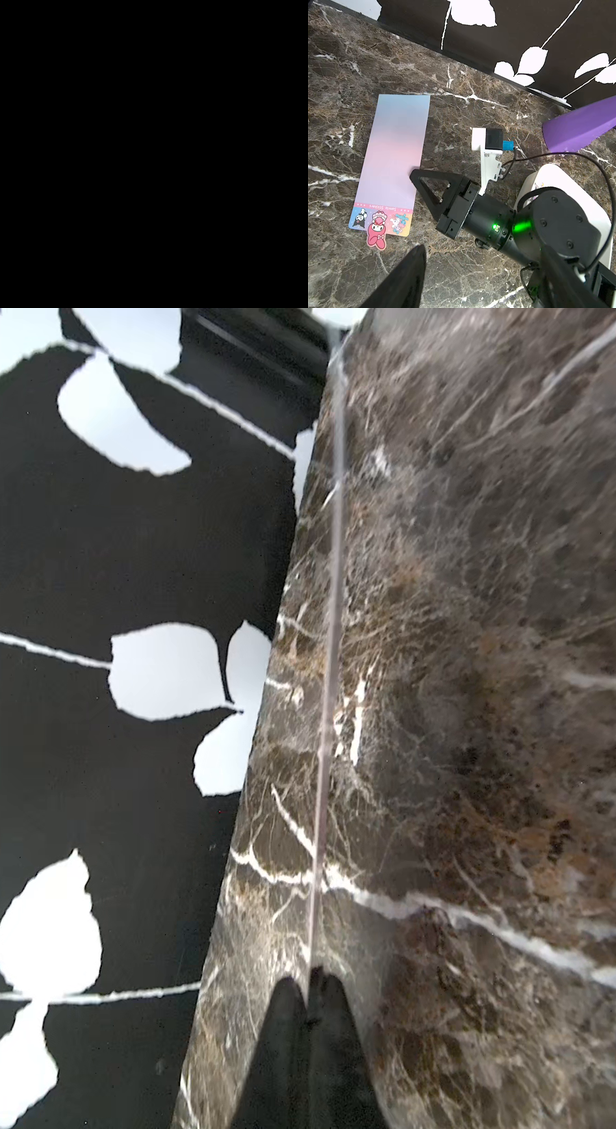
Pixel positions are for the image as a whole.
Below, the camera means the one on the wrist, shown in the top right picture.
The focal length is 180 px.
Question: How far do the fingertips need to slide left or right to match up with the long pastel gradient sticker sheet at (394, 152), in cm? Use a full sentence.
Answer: To line the gripper up with the long pastel gradient sticker sheet at (394, 152), it needs to move 15.7 cm left.

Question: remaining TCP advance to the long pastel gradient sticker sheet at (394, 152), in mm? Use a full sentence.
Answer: The long pastel gradient sticker sheet at (394, 152) lies ahead of the gripper tips, along the gripper axis, by 235 mm.

